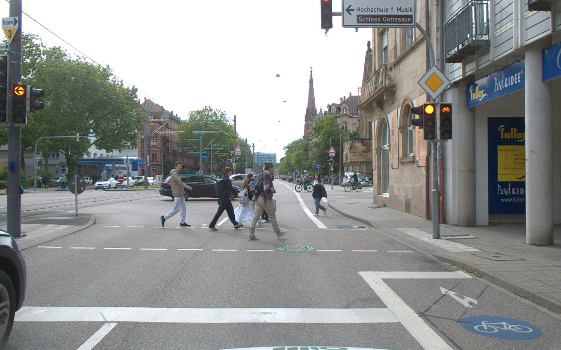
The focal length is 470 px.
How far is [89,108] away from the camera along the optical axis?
71.7 meters

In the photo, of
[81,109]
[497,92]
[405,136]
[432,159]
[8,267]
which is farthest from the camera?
[81,109]

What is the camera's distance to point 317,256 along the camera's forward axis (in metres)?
8.61

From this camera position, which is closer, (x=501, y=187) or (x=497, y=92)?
(x=497, y=92)

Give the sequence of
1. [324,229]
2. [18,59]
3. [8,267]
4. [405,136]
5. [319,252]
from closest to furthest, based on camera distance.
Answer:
1. [8,267]
2. [319,252]
3. [18,59]
4. [324,229]
5. [405,136]

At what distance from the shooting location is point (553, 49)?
921 cm

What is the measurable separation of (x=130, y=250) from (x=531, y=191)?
8.16 m

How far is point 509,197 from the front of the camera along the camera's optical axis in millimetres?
13523

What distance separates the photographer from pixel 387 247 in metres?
9.79

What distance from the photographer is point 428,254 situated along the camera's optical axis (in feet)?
29.4

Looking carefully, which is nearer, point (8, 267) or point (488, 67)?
point (8, 267)

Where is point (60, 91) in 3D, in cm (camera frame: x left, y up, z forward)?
(3147, 1078, 6606)

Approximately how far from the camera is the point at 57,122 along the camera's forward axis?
6735 cm

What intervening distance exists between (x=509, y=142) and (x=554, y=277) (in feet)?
26.0

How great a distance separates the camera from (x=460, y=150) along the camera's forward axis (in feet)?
43.8

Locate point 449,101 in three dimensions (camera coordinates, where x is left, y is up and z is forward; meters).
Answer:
(-4.78, 1.97, 13.74)

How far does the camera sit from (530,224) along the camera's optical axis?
979 cm

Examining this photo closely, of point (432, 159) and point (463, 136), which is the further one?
point (432, 159)

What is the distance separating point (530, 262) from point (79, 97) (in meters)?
68.9

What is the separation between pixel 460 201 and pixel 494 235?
2.30m

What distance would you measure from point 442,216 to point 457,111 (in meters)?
2.95

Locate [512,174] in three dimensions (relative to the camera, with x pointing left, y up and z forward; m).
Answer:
(-6.52, -0.06, 13.53)

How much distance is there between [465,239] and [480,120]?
4181mm
